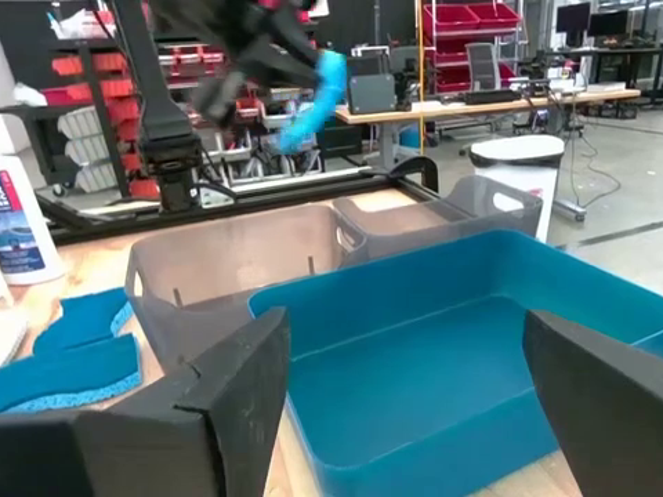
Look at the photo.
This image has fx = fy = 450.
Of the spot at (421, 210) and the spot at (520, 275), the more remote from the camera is the spot at (421, 210).
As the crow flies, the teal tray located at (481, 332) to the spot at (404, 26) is 495.6 centimeters.
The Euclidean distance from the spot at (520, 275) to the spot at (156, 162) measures 54.6 centimeters.
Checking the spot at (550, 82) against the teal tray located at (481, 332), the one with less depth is the teal tray located at (481, 332).
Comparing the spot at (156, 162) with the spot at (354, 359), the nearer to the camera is the spot at (354, 359).
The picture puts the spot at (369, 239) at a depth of 38.1 centimeters.
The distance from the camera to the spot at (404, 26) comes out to 466.2 centimeters.
